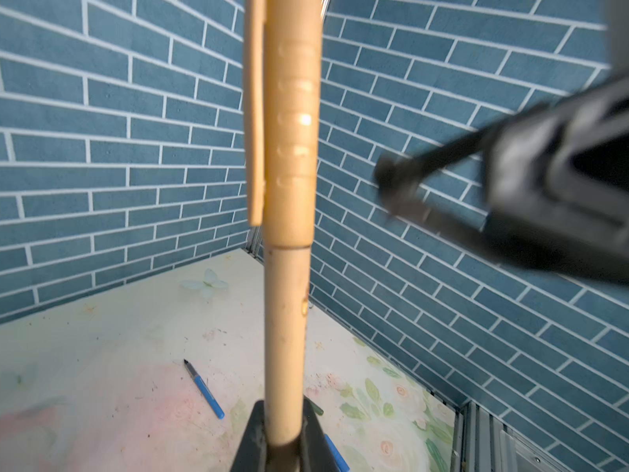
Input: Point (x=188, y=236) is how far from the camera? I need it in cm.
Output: 64.8 centimeters
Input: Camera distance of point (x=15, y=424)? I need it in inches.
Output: 11.0 inches
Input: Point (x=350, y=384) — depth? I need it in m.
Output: 0.564 meters
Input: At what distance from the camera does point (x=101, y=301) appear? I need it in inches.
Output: 18.8 inches
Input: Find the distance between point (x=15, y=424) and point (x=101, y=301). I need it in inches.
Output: 9.0 inches
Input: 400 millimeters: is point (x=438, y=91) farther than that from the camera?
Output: Yep
